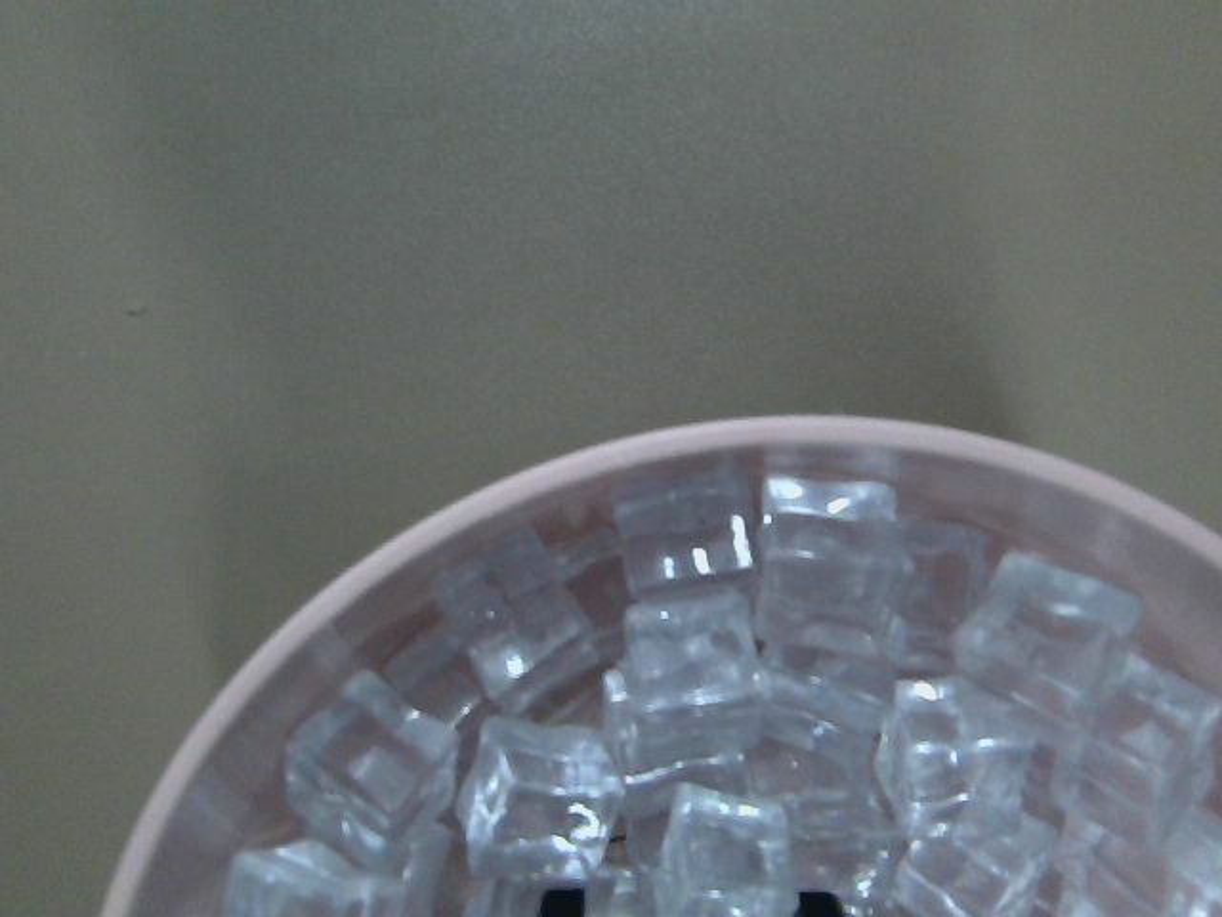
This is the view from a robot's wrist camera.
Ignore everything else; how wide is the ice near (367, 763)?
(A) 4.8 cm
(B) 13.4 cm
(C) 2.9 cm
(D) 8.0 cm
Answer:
(C)
